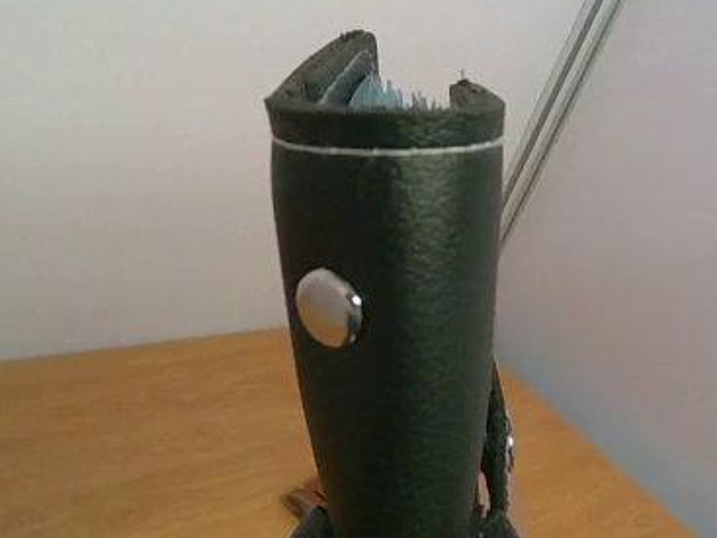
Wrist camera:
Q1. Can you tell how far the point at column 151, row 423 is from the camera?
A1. 61.5cm or so.

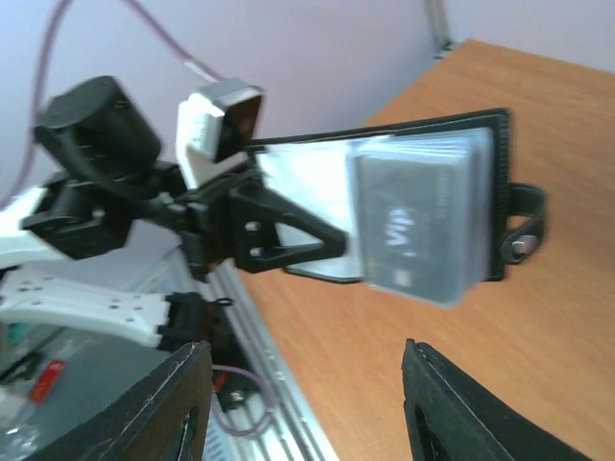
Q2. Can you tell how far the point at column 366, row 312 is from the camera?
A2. 56.3cm or so.

